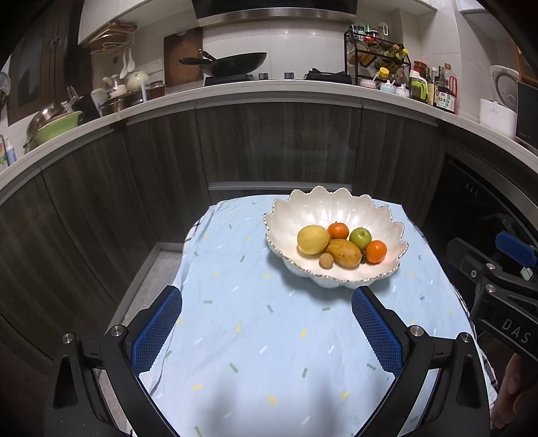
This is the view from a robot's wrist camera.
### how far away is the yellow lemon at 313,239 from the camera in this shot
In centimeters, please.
About 36.8 centimeters.

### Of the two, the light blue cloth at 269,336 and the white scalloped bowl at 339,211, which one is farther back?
It would be the white scalloped bowl.

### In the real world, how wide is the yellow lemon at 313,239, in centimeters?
Around 6.1 centimeters across.

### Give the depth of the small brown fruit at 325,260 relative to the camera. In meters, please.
It's about 0.359 meters away.

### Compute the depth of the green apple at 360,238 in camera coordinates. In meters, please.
0.370 meters.

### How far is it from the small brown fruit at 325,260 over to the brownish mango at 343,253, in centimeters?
Best guess: 3.5 centimeters.

